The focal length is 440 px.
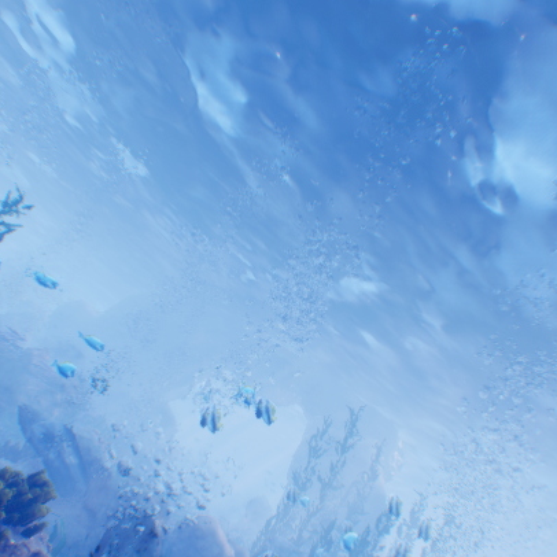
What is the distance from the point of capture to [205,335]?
3303 centimetres

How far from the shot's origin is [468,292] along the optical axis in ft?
50.3

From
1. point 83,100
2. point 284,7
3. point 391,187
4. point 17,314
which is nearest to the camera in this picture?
point 284,7

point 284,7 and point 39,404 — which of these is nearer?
point 284,7

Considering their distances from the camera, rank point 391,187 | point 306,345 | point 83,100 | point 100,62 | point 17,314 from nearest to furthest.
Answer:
point 391,187
point 100,62
point 83,100
point 306,345
point 17,314

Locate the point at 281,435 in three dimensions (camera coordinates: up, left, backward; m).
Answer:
(-25.74, -0.54, -68.23)

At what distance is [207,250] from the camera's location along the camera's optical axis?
2517cm

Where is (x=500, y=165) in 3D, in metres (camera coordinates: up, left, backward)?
(2.63, -5.35, -11.09)

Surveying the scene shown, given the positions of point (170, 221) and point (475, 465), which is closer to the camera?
point (170, 221)

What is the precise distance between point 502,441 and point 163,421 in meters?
22.8

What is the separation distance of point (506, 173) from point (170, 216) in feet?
57.0

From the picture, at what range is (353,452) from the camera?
88.6ft

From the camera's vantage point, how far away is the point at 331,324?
23723mm

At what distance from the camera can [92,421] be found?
2038 centimetres

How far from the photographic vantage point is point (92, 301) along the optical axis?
206 feet

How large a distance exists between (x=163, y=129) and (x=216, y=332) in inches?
720

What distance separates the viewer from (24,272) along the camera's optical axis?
260 feet

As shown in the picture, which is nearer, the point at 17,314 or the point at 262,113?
the point at 262,113

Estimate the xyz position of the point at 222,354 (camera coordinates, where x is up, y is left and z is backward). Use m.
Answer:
(-5.99, 4.25, -33.02)

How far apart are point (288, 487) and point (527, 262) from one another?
9.36m

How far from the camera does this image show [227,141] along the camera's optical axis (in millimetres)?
16508

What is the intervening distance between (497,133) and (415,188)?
114 inches

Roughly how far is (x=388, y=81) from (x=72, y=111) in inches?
629
